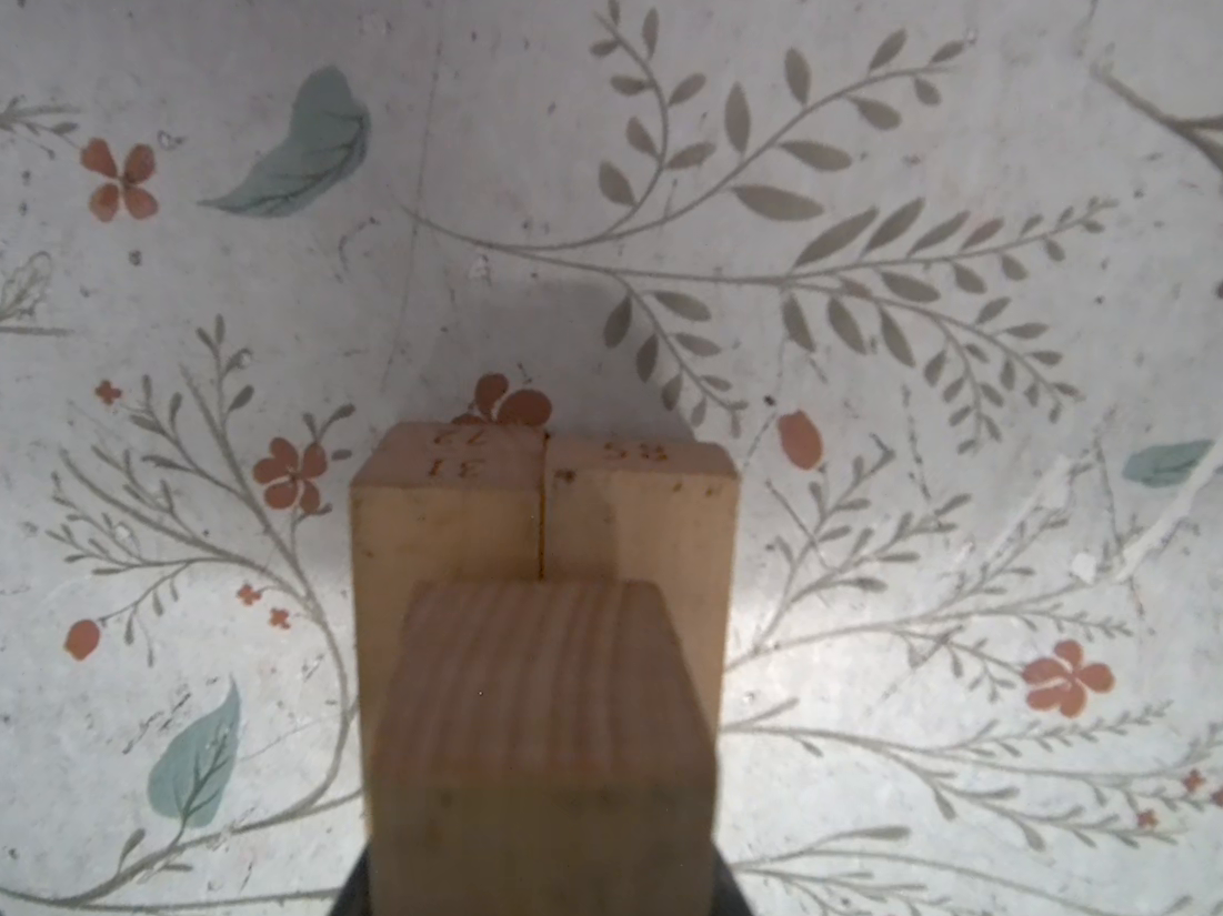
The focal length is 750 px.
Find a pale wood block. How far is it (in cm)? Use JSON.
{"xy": [544, 768], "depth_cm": 6.2}
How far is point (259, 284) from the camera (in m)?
0.12
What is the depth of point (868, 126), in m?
0.11
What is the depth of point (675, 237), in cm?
11.4
